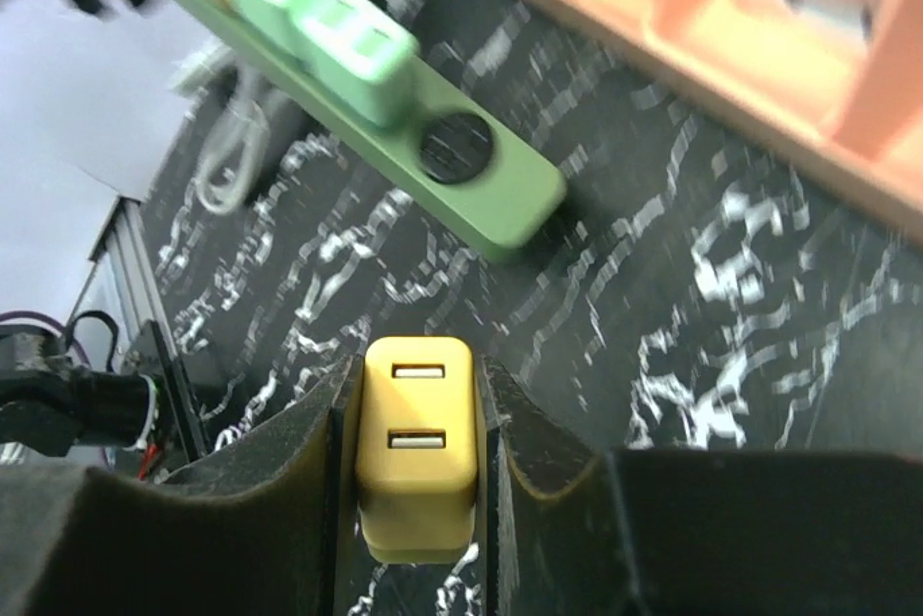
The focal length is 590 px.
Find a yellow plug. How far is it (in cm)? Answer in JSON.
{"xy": [417, 464], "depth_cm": 11.7}
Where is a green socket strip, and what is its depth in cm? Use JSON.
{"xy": [326, 46], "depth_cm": 20.8}
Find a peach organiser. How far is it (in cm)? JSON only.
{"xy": [894, 113], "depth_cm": 17.7}
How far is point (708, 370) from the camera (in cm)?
21.6
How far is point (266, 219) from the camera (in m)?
0.464
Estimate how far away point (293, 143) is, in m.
0.464
